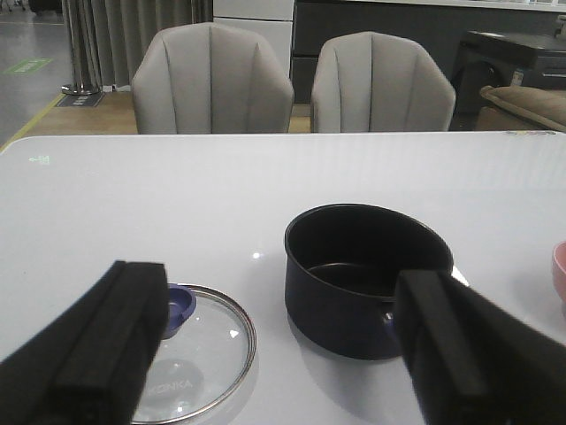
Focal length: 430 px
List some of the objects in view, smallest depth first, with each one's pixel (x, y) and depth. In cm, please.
- glass pot lid: [192, 371]; 40.0 cm
- black cooking pot: [344, 263]; 54.1 cm
- beige chair: [203, 78]; 136.7 cm
- beige chair: [366, 81]; 144.1 cm
- brown cushion: [545, 109]; 160.8 cm
- beige chair: [512, 108]; 173.2 cm

